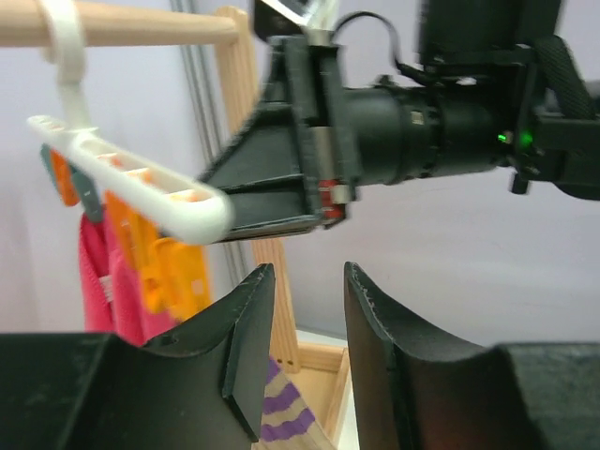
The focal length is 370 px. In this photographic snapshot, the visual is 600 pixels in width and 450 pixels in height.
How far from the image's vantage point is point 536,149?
0.598 ft

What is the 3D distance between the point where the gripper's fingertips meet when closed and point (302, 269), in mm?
626

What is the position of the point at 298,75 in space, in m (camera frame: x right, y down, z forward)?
(-0.003, -0.074, 0.180)

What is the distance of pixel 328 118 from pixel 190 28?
273 millimetres

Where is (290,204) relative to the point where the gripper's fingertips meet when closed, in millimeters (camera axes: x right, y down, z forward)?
(-8, -29, 33)

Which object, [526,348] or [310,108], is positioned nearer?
[526,348]

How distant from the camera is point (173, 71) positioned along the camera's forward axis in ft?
2.083

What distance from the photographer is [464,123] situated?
0.198 metres

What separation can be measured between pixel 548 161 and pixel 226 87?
0.378 metres

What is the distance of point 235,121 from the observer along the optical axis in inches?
18.49

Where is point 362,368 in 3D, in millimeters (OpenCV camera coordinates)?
(14, 35, 88)

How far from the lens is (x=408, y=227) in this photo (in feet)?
2.106

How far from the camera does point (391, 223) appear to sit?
25.68 inches

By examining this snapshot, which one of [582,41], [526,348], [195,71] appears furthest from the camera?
[195,71]

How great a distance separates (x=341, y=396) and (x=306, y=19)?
1.763ft

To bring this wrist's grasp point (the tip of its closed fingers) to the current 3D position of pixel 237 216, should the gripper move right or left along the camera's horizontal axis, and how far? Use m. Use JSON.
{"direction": "left", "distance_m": 0.034}

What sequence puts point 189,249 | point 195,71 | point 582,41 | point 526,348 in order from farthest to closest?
point 195,71
point 582,41
point 189,249
point 526,348

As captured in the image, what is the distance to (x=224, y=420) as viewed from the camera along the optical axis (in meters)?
0.071

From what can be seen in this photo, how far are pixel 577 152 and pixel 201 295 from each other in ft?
0.640

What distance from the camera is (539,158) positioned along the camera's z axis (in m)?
0.184

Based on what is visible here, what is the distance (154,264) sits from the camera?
0.183m

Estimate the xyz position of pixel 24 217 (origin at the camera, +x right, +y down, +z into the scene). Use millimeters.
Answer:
(-341, -11, 442)

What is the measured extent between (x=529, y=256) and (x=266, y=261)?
0.418 m

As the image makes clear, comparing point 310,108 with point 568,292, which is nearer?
point 310,108

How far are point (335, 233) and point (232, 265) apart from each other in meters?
0.256

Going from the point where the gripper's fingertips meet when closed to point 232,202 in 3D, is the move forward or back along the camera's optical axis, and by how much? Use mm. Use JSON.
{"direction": "forward", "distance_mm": 35}

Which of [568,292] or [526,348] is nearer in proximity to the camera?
[526,348]
